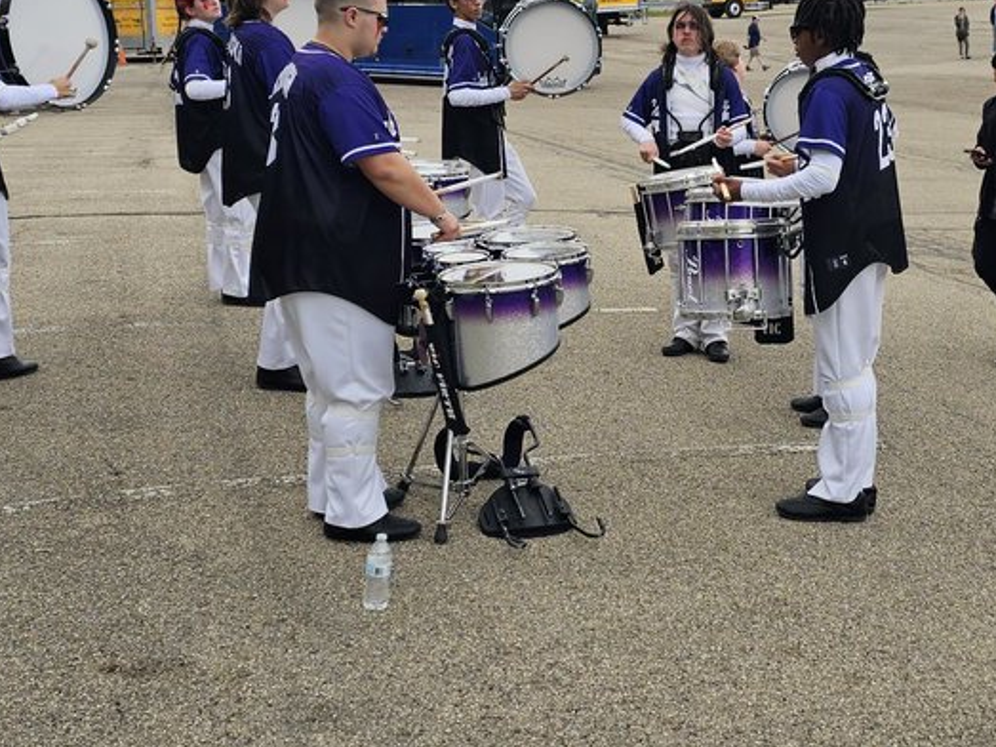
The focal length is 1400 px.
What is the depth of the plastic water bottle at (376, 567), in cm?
492.6
